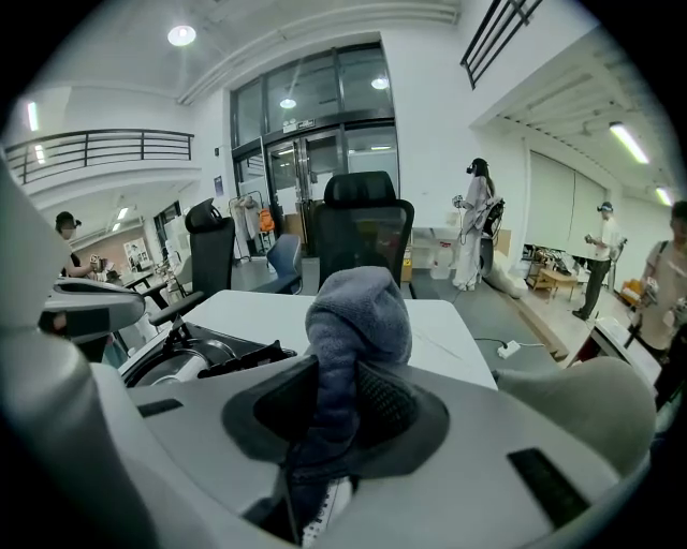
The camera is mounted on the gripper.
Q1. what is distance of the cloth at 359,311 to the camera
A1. 3.4 in

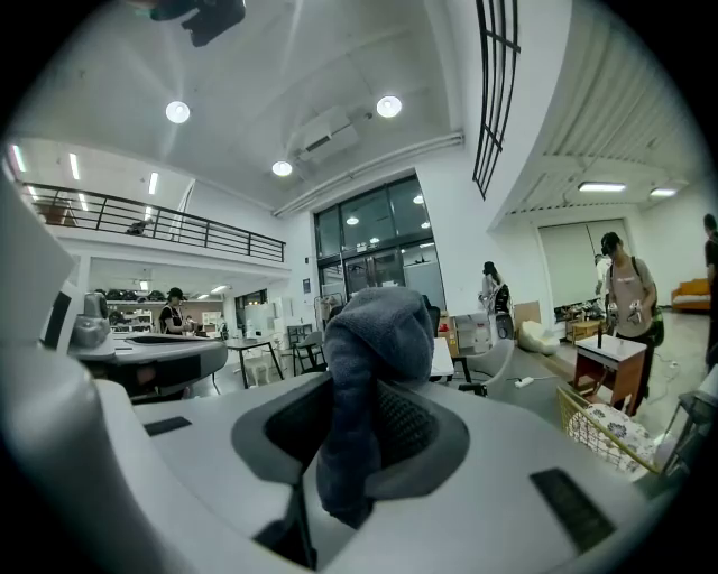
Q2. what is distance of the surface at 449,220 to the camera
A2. 134.7 in

